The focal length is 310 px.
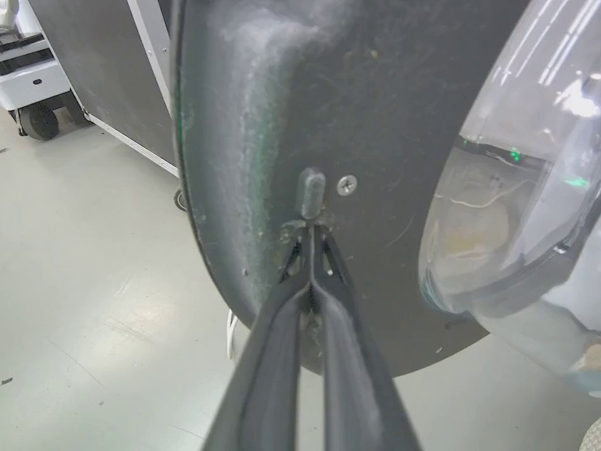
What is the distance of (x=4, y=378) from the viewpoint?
66.8 centimetres

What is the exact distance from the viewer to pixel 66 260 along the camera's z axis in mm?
936

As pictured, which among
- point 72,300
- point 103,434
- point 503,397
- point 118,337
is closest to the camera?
point 503,397

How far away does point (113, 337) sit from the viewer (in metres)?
0.705

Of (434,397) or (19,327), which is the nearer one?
(434,397)

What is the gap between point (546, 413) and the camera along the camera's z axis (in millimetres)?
461

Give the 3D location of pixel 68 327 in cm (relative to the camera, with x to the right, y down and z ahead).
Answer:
(-55.1, 24.2, 74.4)

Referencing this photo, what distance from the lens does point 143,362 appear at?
64.8 cm

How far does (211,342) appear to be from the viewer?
0.660m

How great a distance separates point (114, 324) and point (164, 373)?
0.204 meters

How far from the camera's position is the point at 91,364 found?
663mm

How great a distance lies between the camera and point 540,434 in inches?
17.44

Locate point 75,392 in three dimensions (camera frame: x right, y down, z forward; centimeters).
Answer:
(-44.9, 33.3, 62.1)

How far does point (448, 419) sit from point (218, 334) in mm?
466

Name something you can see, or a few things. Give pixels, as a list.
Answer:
- small peg [310,190]

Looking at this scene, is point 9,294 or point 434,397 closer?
point 434,397

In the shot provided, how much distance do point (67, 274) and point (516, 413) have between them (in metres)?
1.105

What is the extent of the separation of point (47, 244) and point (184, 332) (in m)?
0.661
